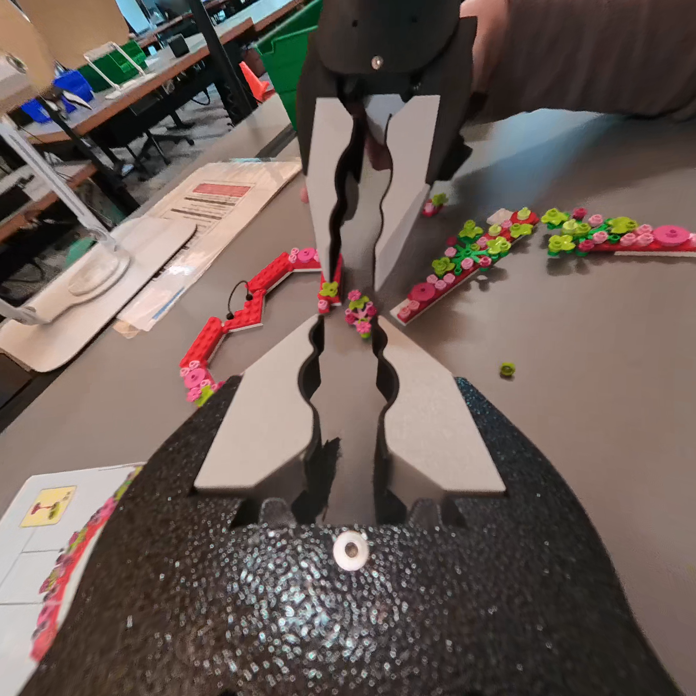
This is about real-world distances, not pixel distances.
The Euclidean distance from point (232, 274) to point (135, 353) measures 11 cm.
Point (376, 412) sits 17 cm from the camera.
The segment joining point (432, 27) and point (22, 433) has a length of 40 cm.
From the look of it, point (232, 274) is 29 cm from the camera.
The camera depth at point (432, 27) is 14 cm.
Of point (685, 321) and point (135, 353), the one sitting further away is point (135, 353).
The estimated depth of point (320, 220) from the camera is 18 cm.
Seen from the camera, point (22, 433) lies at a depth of 24 cm.
